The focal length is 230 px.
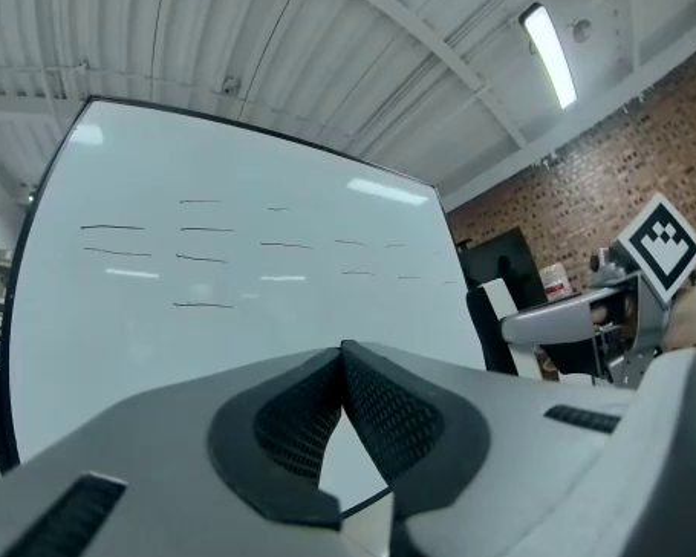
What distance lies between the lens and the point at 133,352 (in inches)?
10.81

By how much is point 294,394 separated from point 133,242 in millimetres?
426

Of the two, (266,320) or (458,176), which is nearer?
(266,320)

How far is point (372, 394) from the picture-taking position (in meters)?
0.091

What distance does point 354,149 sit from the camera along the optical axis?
2.293 meters

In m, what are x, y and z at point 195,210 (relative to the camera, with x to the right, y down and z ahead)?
(-0.296, -0.123, 0.379)

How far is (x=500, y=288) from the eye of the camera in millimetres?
191

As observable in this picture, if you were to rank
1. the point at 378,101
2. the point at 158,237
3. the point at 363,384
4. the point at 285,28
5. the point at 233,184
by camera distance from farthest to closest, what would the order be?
the point at 378,101 > the point at 285,28 > the point at 233,184 > the point at 158,237 > the point at 363,384

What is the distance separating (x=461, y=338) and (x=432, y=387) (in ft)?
2.401

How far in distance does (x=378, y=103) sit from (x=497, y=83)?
121.0 cm

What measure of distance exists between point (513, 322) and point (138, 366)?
0.470 metres

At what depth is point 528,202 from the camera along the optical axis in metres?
2.419

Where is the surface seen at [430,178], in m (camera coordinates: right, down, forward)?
(1.137, -1.323, 2.834)

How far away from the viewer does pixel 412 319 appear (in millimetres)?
611

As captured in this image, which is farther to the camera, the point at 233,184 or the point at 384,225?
the point at 384,225

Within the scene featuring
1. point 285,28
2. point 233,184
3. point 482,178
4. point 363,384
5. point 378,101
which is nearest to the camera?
point 363,384

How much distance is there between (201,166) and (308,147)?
31.1 centimetres

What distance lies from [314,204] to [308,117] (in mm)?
1876

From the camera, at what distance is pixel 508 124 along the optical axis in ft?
6.470

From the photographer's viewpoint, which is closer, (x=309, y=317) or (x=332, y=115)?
(x=309, y=317)

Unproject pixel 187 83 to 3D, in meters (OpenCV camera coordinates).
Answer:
(-1.285, -1.496, 1.174)

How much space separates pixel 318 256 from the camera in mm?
508

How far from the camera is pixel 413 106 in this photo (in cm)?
182.5
